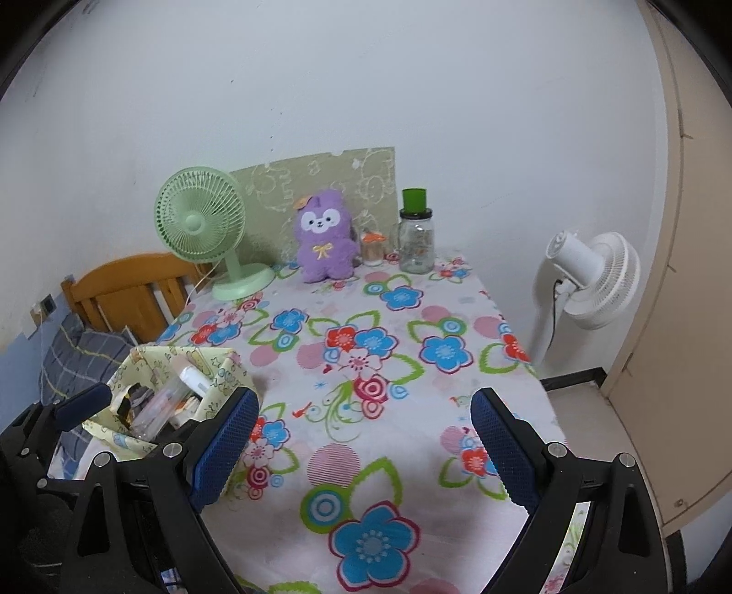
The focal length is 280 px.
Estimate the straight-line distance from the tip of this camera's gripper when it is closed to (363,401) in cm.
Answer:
22.8

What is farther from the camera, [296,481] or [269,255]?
[269,255]

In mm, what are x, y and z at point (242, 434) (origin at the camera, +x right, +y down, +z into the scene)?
(-46, 47, 94)

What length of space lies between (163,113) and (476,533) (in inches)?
42.45

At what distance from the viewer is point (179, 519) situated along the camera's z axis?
0.04m

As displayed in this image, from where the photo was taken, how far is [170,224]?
46.8 centimetres

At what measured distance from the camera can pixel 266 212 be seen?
694 millimetres

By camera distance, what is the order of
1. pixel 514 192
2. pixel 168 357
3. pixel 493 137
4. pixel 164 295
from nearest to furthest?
pixel 168 357 → pixel 493 137 → pixel 514 192 → pixel 164 295

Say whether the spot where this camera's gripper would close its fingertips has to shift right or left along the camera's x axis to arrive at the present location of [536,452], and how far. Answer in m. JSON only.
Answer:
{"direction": "right", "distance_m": 0.052}

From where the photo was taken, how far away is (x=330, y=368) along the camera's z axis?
39.5 centimetres

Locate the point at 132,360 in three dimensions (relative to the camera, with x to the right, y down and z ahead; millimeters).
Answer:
(-342, 71, 308)

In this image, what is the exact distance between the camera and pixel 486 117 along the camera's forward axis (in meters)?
0.54

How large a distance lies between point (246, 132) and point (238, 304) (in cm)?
44.2

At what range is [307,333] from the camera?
1.582ft

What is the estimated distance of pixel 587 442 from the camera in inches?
32.50

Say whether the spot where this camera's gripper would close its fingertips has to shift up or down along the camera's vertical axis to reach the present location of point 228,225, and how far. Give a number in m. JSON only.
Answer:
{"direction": "up", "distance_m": 0.213}

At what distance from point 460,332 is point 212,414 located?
37.8cm

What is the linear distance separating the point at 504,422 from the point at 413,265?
557 millimetres

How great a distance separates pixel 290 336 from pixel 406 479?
31.2 centimetres

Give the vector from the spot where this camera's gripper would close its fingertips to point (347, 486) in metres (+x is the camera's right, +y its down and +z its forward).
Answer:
(-0.018, 0.143, 0.122)

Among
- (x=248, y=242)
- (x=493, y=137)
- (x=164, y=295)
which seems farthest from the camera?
(x=164, y=295)

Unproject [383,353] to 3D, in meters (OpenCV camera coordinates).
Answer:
(0.030, 0.061, 0.423)

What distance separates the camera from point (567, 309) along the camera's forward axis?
2.087 feet

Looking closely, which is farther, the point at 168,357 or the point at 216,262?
the point at 216,262

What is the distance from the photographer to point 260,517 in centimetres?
21.9

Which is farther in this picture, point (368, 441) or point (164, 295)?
point (164, 295)

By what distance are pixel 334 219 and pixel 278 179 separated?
0.20 meters
